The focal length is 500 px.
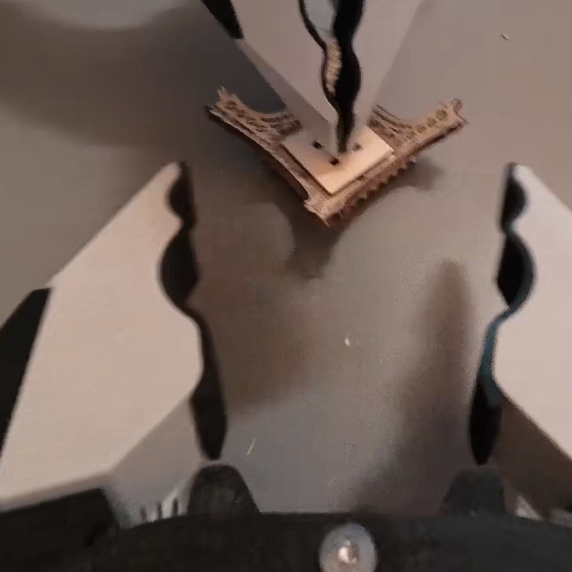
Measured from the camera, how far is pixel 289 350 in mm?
179

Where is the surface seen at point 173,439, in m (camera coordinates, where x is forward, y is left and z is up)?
(0.074, 0.014, -0.019)

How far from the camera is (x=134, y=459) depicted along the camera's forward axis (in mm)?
70

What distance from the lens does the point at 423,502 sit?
6.17 inches

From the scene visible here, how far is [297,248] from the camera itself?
19.3 cm

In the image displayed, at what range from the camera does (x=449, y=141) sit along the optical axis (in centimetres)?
19.9

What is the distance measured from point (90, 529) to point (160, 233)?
54 mm

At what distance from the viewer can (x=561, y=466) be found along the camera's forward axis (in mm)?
63

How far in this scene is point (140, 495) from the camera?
0.240 ft

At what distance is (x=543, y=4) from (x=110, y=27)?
0.727ft

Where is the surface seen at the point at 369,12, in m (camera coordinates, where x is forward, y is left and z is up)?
(0.139, -0.025, 0.083)

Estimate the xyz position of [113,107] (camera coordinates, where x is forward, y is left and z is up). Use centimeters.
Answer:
(23.2, 7.8, 8.5)

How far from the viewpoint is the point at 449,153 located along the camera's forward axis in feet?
0.647

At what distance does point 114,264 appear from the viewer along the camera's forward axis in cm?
9.7
